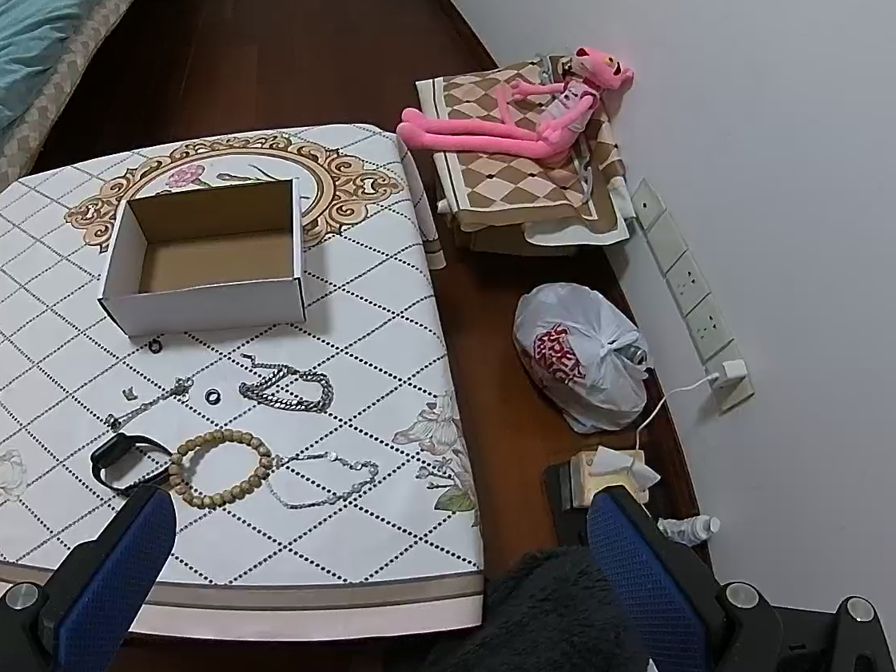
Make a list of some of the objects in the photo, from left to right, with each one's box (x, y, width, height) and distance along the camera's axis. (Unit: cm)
- white cardboard box: [98, 180, 207, 158]; 48.0 cm
- wooden bead bracelet: [167, 428, 107, 81]; 37.6 cm
- silver chain bracelet: [238, 353, 96, 60]; 41.7 cm
- pink panther plush toy: [396, 47, 238, 115]; 76.2 cm
- white plastic bag: [514, 283, 134, 150]; 75.1 cm
- tissue box: [565, 447, 94, 62]; 75.6 cm
- white plastic bottle: [657, 515, 64, 31]; 65.9 cm
- white charger: [712, 359, 36, 29]; 59.5 cm

